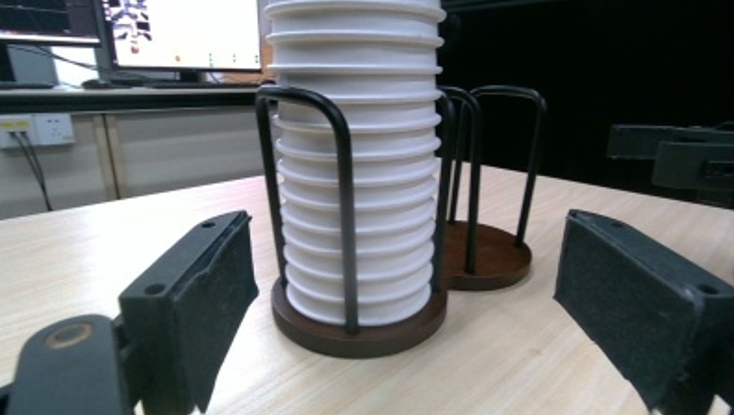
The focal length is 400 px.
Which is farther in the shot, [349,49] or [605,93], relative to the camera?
[605,93]

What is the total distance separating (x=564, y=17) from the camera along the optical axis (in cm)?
107.6

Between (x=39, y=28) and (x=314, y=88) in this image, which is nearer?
(x=314, y=88)

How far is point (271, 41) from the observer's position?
0.603 ft

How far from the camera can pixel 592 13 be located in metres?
1.02

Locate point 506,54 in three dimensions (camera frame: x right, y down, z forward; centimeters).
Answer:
(43.0, -47.1, 123.5)

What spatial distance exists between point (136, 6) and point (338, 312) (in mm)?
1736

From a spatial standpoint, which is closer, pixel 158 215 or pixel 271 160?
pixel 271 160

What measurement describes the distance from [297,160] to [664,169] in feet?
0.64

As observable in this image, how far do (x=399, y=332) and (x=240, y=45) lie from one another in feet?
6.05

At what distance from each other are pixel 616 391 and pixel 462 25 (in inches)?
54.30

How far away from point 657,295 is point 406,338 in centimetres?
15.2

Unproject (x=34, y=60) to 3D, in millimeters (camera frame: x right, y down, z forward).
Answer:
(-1188, -526, 1421)

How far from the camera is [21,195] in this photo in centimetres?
117.5

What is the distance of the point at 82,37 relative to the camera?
4.721 feet

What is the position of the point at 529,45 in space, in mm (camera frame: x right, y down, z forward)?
(473, -474, 1170)

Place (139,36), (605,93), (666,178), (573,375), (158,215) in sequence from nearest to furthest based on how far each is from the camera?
(573,375)
(666,178)
(158,215)
(605,93)
(139,36)

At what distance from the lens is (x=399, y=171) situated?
189mm

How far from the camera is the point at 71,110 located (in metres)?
1.14

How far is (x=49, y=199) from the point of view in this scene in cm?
122.6

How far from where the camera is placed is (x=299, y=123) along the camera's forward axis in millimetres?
185

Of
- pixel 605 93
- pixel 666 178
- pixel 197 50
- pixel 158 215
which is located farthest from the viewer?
pixel 197 50

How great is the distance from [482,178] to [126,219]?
443mm
